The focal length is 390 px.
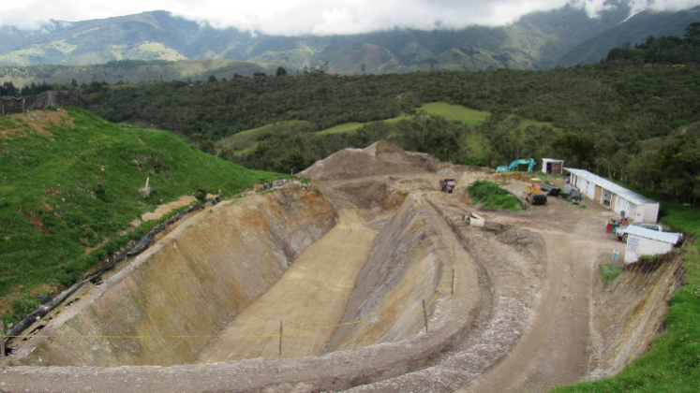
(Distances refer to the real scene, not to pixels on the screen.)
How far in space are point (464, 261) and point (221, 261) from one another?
16.1 metres

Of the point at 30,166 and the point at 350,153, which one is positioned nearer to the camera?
the point at 30,166

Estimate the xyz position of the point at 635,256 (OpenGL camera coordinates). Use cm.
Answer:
(1446, -306, -1995)

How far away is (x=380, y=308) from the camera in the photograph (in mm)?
22219

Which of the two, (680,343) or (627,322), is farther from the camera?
(627,322)

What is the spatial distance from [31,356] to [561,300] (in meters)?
21.8

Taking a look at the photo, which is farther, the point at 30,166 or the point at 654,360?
the point at 30,166

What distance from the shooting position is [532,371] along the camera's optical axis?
13.3 meters

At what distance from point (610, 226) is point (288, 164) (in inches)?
1927

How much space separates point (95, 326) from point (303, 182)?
97.1 ft

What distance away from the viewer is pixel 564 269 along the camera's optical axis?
865 inches

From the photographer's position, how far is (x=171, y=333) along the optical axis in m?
19.9

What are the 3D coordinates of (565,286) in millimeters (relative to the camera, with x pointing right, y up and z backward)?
(10973, -4604, -20078)

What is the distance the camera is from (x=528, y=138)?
2594 inches

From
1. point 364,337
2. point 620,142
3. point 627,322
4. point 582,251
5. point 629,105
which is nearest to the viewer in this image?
point 627,322

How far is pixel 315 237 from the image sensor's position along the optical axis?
132 feet

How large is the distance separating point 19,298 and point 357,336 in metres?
15.3

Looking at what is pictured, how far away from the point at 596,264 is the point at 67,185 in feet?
108

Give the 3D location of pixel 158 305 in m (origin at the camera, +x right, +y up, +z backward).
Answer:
(-9.90, -5.65, -20.42)

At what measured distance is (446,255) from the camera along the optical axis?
24.4 metres

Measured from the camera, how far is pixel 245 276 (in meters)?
27.9

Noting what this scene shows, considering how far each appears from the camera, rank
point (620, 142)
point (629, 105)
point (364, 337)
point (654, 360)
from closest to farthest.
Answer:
point (654, 360)
point (364, 337)
point (620, 142)
point (629, 105)

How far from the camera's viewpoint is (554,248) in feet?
81.8
